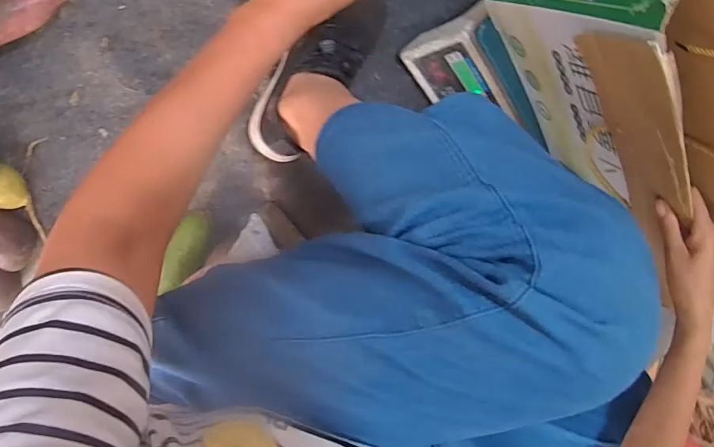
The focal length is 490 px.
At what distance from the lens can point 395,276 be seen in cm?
27.9

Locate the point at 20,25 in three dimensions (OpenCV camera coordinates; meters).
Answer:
(-0.372, -0.225, 0.420)

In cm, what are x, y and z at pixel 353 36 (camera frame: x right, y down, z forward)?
(0.2, -21.3, 53.5)

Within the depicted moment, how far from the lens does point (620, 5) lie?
1.063 ft

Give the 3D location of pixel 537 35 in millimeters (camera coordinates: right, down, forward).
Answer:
(189, -177, 437)

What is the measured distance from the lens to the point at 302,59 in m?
0.51

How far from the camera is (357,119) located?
38.5 cm

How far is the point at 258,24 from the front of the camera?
0.33 m

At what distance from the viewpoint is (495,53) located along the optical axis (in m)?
0.54

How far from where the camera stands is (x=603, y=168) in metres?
0.49

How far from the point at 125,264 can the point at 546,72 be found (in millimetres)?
445

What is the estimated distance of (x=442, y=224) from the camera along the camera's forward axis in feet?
0.90

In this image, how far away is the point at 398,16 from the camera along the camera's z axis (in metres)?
0.60
